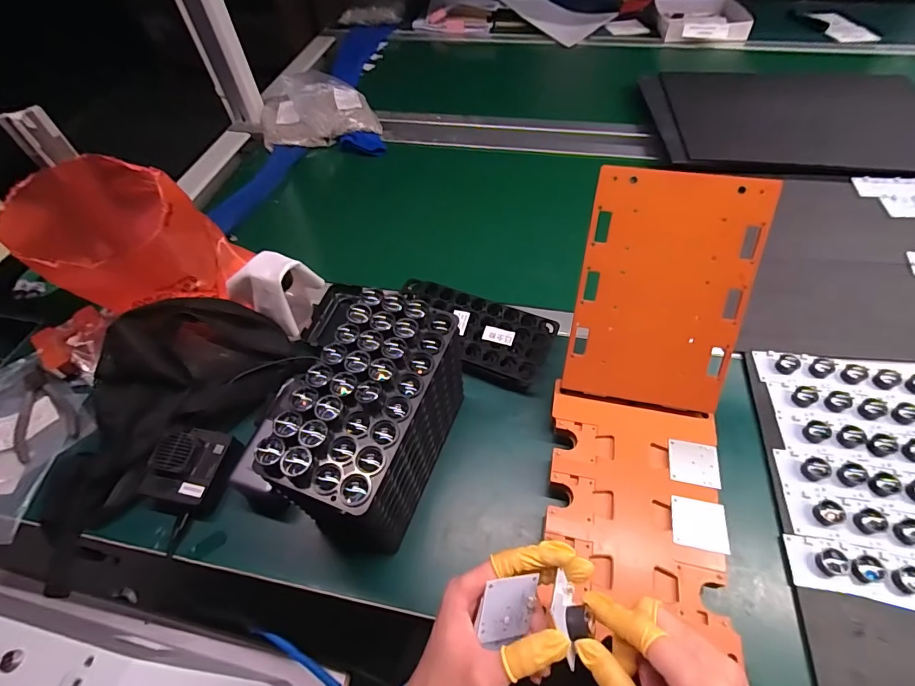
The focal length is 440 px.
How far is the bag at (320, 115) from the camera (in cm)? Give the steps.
Endpoints: (262, 137), (376, 115)
True span ≈ 24.4 cm
Apparent span = sqrt((376 - 262)^2 + (137 - 115)^2) = 116 px
Distance from the camera = focal length * true span / apparent span = 440 * 24.4 / 116 = 92.6 cm
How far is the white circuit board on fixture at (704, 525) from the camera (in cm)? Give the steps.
Endpoints: (671, 526), (727, 526)
True span ≈ 5.4 cm
Apparent span = 727 - 671 = 56 px
Distance from the camera = focal length * true span / apparent span = 440 * 5.4 / 56 = 42.4 cm
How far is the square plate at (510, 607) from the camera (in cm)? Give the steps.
Endpoints: (512, 576), (496, 649)
True span ≈ 5.3 cm
Apparent span = sqrt((512 - 496)^2 + (649 - 576)^2) = 75 px
Distance from the camera = focal length * true span / apparent span = 440 * 5.3 / 75 = 31.1 cm
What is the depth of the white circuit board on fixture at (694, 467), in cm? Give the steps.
Endpoints: (668, 464), (719, 464)
True span ≈ 5.2 cm
Apparent span = 719 - 668 = 51 px
Distance from the camera = focal length * true span / apparent span = 440 * 5.2 / 51 = 44.9 cm
